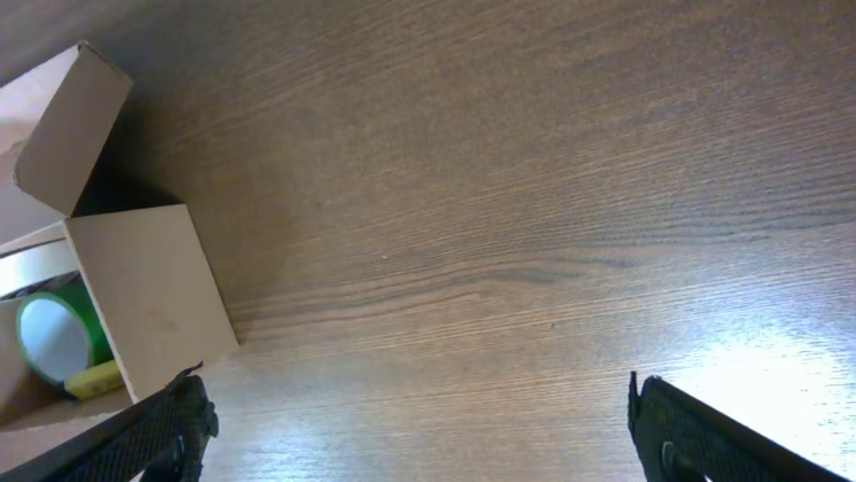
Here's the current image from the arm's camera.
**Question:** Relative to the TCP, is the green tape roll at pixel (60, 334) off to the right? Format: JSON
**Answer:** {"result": false}

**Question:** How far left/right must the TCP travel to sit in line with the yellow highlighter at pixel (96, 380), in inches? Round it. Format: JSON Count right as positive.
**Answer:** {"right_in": -11}

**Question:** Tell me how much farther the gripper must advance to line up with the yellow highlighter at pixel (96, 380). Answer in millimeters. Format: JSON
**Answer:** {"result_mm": 201}

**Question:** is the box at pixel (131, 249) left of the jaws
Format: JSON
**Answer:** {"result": true}

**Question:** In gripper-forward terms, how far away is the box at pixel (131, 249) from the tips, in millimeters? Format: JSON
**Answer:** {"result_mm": 207}

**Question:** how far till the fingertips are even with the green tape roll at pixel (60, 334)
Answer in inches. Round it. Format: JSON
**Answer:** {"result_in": 9}

